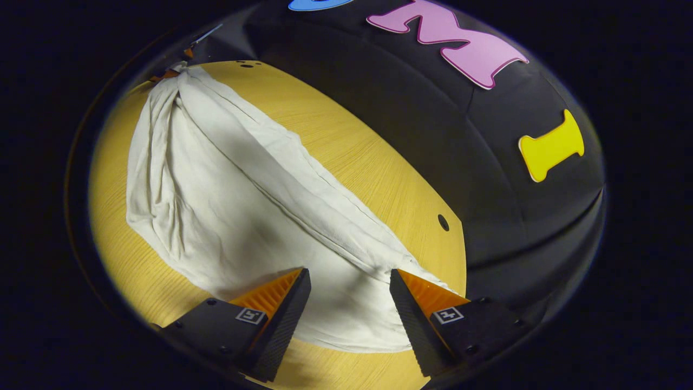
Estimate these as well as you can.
Work out how much farther the point at (386, 224) lies from the camera than the point at (292, 141) does.
41 millimeters

Checking: how far is the point at (353, 192) from the point at (292, 141)?
134 millimeters

What is the depth value of the point at (353, 192)?
278 millimeters

